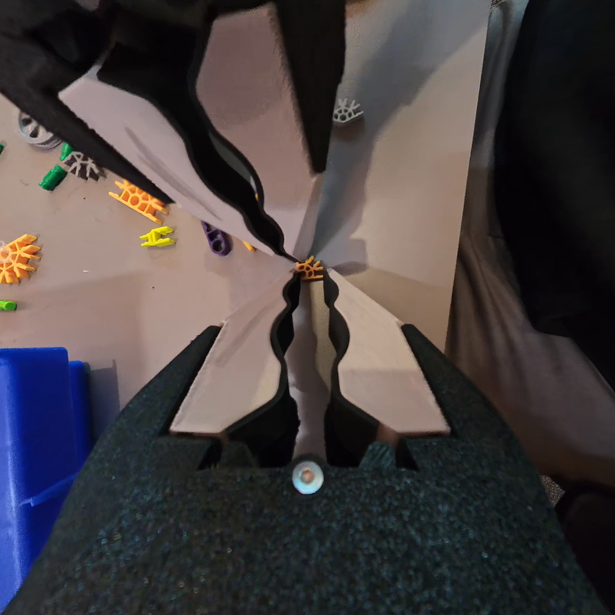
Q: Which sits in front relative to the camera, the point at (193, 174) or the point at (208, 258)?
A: the point at (193, 174)
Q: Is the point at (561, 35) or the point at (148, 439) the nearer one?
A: the point at (148, 439)
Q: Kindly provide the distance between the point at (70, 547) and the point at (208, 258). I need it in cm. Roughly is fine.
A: roughly 14 cm
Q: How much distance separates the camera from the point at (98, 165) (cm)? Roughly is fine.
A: roughly 18 cm
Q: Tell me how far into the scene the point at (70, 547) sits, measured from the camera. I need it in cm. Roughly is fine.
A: roughly 5 cm
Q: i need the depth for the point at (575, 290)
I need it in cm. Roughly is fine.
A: roughly 17 cm
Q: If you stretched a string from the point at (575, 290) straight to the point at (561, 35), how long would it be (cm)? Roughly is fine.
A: roughly 15 cm
